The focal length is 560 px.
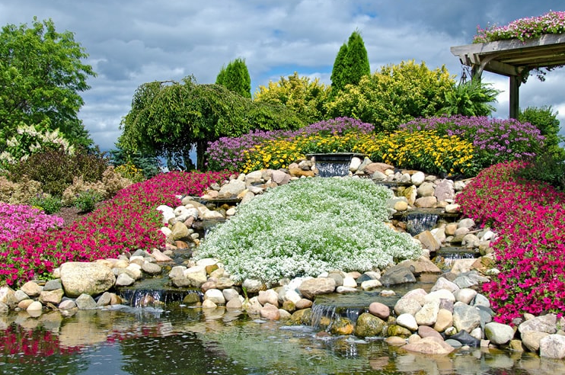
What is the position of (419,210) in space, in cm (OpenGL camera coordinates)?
(255, -43, -1045)

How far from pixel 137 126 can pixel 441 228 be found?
9802 mm

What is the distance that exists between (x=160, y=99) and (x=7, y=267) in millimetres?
8809

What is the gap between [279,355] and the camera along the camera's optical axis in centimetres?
523

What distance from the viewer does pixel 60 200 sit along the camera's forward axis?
13219 millimetres

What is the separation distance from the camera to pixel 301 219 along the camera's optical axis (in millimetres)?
9103

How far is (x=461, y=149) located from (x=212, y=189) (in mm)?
5777

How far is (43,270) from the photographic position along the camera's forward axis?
8323mm

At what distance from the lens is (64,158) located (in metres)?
14.3

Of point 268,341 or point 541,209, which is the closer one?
point 268,341

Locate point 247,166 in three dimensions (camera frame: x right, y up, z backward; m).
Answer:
(-0.91, 0.54, -14.55)

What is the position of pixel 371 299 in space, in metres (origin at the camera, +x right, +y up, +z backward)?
(1.06, -1.33, -6.68)

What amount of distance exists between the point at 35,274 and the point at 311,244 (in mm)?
4012

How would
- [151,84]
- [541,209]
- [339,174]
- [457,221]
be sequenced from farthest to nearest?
[151,84] > [339,174] > [457,221] > [541,209]

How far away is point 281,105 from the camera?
61.4 feet

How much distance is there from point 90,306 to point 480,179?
24.2 ft

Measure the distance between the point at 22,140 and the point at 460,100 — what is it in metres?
11.9

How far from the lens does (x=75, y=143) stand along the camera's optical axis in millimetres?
20269

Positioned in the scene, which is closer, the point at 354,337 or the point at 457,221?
the point at 354,337

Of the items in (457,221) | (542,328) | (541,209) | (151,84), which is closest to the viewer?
(542,328)

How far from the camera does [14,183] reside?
45.2 ft

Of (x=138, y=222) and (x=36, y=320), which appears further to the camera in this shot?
(x=138, y=222)

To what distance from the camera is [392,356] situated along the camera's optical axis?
5.29 metres
